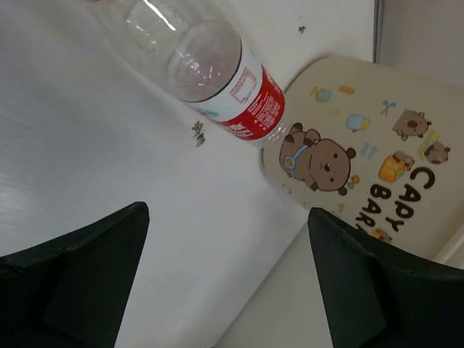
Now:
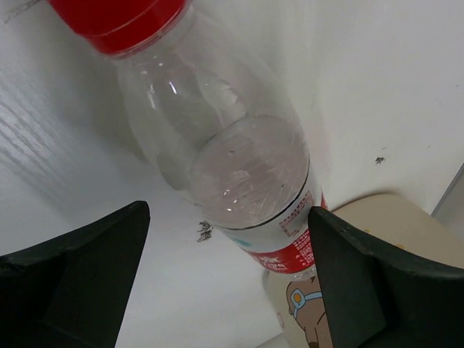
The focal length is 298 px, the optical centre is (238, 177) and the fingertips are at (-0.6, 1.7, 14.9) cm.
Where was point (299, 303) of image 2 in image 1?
[292, 164]
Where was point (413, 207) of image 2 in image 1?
[353, 60]
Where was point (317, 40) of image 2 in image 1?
out of view
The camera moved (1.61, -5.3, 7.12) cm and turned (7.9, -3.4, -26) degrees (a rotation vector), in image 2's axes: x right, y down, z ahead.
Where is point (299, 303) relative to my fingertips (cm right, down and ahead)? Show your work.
Match in image 1: (292, 164)
Lens distortion: small
Without the rotation = (292, 164) rotated by (-7.9, 3.4, 26) degrees = (301, 234)
Disparity in y = 234 - 303 = -69 px
Pixels from centre = 234 - 177 = 57 px
Depth = (focal length * move down - pixels from centre * move ahead) / disparity = (298 * (-5.3) - 57 * 7.12) / (-69) = (-1579.4 - 405.84) / (-69) = -1985.24 / (-69) = 28.8 cm
Right of the camera ≈ 6.0 cm
Down from the camera ≈ 12.3 cm
From the fingertips = (right, down, depth) - fingertips = (6.0, 12.3, 28.8) - (-0.6, 1.7, 14.9) = (6.6, 10.6, 13.9) cm
Between the fingers? no
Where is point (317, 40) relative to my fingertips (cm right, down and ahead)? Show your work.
Match in image 1: out of view, so can't triangulate
Estimated depth ≈ 14.9 cm
Right of the camera = (x - centre x) * depth / focal length = (317 - 238) * 14.9 / 298 = 4.0 cm
Down from the camera = (y - centre y) * depth / focal length = (40 - 177) * 14.9 / 298 = -6.8 cm
From the fingertips = (right, down, depth) - fingertips = (4.0, -6.8, 14.9) - (-0.6, 1.7, 14.9) = (4.6, -8.5, 0.0) cm
Between the fingers? no
